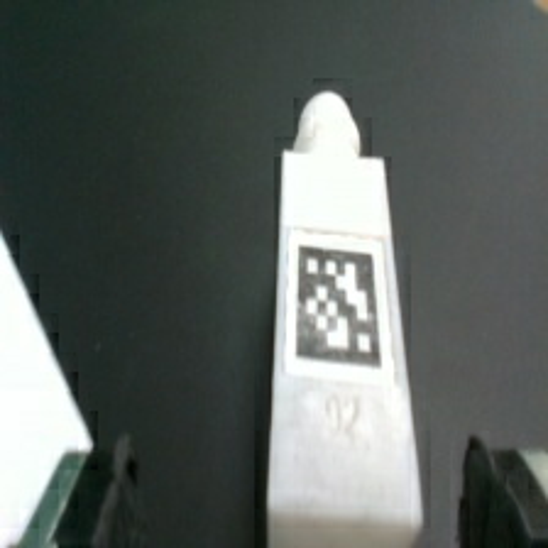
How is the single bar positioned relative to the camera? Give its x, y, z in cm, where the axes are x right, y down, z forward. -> (1.2, 1.3, 8.9)
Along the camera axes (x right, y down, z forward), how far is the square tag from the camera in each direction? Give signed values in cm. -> (1.4, 0.5, 9.5)
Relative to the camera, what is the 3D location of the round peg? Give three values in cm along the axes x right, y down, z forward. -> (1.8, -2.9, 12.9)
